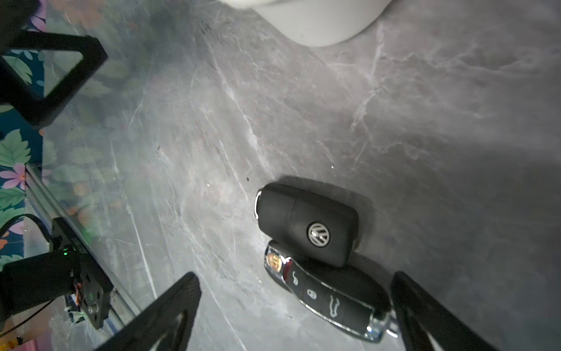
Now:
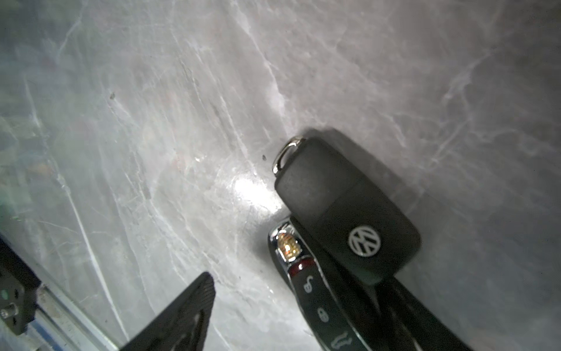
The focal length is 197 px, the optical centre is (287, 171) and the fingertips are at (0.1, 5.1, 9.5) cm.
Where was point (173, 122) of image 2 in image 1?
[193, 161]
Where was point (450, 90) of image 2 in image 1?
[354, 120]
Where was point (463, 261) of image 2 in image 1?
[387, 246]
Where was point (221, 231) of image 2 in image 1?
[225, 236]
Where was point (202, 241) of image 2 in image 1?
[213, 244]
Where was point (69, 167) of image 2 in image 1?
[133, 199]
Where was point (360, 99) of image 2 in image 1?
[301, 133]
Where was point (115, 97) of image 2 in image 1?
[160, 148]
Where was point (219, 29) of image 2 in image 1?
[217, 98]
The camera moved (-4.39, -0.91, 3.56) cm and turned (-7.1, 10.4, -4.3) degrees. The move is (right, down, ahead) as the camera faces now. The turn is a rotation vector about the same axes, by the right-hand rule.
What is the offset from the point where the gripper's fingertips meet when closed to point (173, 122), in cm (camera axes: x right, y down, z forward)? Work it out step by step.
Match in image 1: (193, 161)
Lens distortion: small
Corrected for the turn = (193, 161) rotated by (7.1, -10.4, 4.3) degrees = (144, 124)
Shift in x = 144 - 173 = -29 px
Pixels from centre = 144 - 287 = -143 px
Depth = (focal length * move right - pixels from centre * move ahead) / shift = (197 * (-4.39) - (-143) * 3.56) / (-29) = (-864.83 - (-509.08)) / (-29) = -355.75 / (-29) = 12.3 cm
Right of the camera ≈ -7.2 cm
Down from the camera ≈ -2.8 cm
Offset = (right, down, depth) - fingertips = (-7.2, -2.8, 12.3) - (0.1, 5.1, 9.5) = (-7.3, -7.9, 2.8) cm
Would closing now pinch that exact spot? no
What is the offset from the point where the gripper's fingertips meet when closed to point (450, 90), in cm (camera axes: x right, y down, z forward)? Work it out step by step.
Match in image 1: (354, 120)
Lens distortion: small
Corrected for the turn = (354, 120) rotated by (7.1, -10.4, 4.3) degrees = (322, 100)
Shift in x = 322 - 450 = -128 px
Pixels from centre = 322 - 287 = 35 px
Depth = (focal length * move right - pixels from centre * move ahead) / shift = (197 * (-4.39) - 35 * 3.56) / (-128) = (-864.83 - 124.6) / (-128) = -989.43 / (-128) = 7.7 cm
Right of the camera ≈ 6.4 cm
Down from the camera ≈ -3.0 cm
Offset = (right, down, depth) - fingertips = (6.4, -3.0, 7.7) - (0.1, 5.1, 9.5) = (6.3, -8.1, -1.8) cm
Would closing now pinch that exact spot? no
